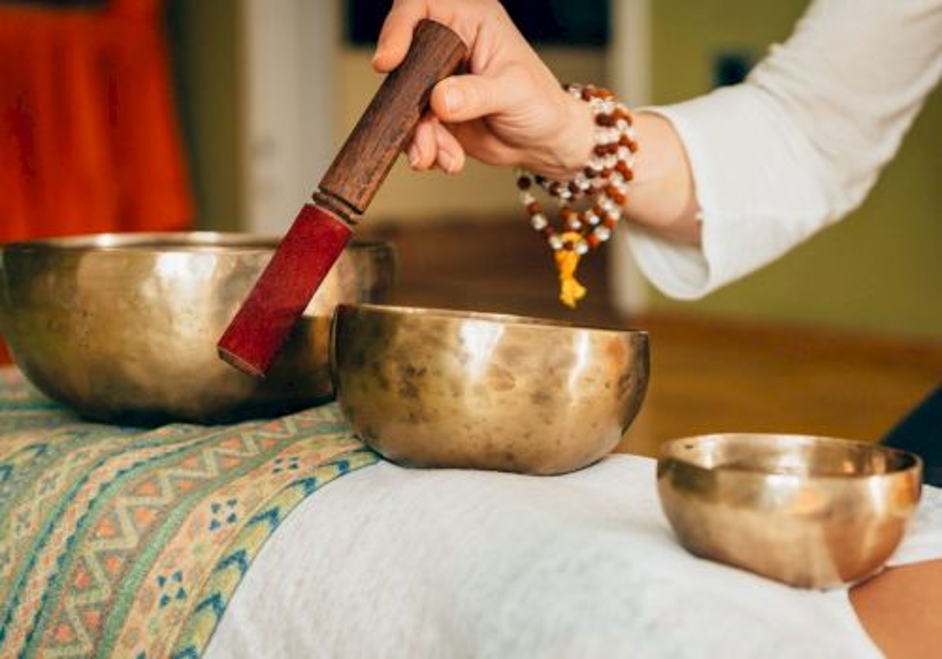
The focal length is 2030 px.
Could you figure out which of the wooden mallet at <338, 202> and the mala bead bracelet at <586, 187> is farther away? the mala bead bracelet
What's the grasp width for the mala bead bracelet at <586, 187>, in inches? ~2.7 inches
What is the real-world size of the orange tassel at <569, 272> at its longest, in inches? ~1.8 inches
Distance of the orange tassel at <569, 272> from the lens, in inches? ~48.6 inches
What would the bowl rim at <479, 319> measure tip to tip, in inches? ~6.3 inches
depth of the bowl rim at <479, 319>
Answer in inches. ~40.2 inches
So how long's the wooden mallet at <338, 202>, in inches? ~8.1 inches
